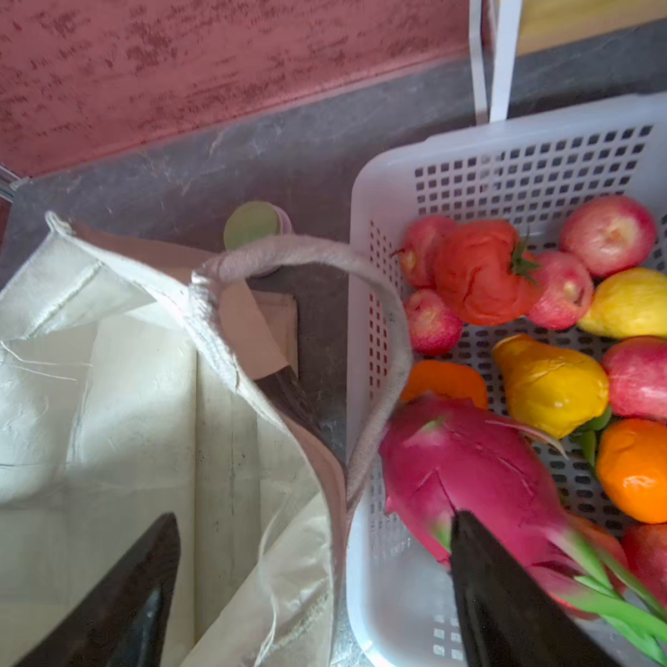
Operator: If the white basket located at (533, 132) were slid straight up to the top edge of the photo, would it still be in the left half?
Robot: no
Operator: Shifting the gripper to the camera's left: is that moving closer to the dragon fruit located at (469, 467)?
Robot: no
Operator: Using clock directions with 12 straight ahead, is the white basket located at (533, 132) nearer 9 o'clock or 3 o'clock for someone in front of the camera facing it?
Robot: 9 o'clock
